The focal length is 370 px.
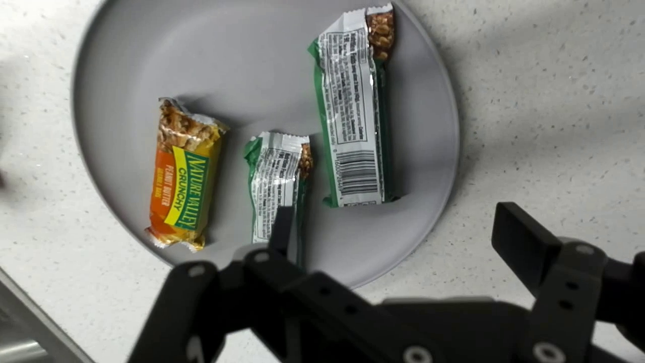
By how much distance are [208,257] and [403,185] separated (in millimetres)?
177

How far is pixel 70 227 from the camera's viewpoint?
0.32 m

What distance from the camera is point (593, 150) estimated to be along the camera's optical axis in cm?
25.1

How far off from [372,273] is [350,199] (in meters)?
0.08

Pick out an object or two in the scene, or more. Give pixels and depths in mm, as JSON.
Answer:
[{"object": "green bar", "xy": [277, 187], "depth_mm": 251}]

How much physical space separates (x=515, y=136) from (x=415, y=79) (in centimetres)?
8.3

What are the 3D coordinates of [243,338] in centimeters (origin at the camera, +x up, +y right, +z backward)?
(-16.3, -8.3, -37.3)

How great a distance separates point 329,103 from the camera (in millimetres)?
227

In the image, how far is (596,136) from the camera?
0.809 ft

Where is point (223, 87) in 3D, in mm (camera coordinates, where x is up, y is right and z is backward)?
(61, -69, -248)

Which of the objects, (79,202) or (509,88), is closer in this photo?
(509,88)

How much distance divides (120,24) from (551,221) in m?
0.33

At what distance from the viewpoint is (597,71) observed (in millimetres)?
228

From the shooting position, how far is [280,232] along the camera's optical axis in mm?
132

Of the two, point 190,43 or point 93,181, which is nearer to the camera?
point 190,43

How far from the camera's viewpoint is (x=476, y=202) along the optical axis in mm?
278

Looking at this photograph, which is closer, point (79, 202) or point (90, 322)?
point (79, 202)

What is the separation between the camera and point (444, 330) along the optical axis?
0.09 metres
